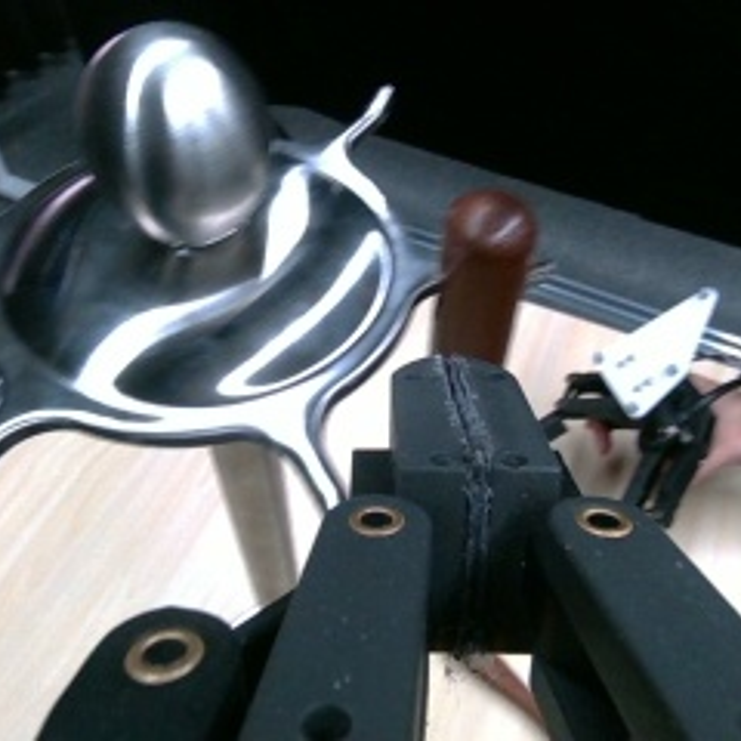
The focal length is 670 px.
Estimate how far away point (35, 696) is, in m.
0.438
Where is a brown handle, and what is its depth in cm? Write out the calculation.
Position in the image: (492, 226)
Opposite edges: (441, 267), (524, 281)
Size in pixels = sqrt((524 - 441)^2 + (281 - 267)^2) = 84 px
Physical size: about 1.7 cm
Depth = focal length * physical size / size in pixels = 670 * 1.7 / 84 = 13.6 cm
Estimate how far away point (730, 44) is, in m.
1.188
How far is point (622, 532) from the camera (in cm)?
7.0
